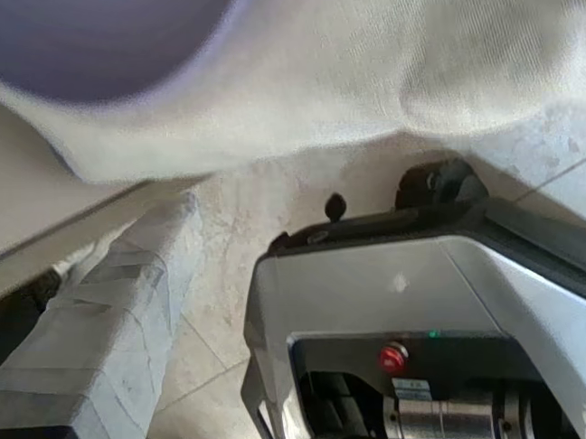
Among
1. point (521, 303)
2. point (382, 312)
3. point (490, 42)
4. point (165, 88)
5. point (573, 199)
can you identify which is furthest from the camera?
point (573, 199)

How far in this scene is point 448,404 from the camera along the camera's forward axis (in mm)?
553

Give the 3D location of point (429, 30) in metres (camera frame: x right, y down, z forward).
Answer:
(0.038, -0.052, 0.159)

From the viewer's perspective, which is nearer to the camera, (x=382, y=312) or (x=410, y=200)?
(x=382, y=312)

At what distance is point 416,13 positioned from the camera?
0.518ft

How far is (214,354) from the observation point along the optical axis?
48.01 inches

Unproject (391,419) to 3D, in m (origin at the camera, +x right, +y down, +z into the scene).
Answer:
(0.106, 0.216, 0.614)

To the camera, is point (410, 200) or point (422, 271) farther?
point (410, 200)

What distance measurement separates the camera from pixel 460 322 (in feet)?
1.593

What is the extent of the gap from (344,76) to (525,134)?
52.6 cm

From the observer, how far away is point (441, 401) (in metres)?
0.556

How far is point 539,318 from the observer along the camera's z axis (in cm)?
43.8

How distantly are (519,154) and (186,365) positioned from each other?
2.964ft

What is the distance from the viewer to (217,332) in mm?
1176

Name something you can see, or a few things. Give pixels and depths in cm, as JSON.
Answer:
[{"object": "plate", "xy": [61, 0], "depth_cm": 22.2}]

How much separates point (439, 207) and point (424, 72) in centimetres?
34.9

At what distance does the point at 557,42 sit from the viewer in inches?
5.62

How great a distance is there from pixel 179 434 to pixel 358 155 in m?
1.009
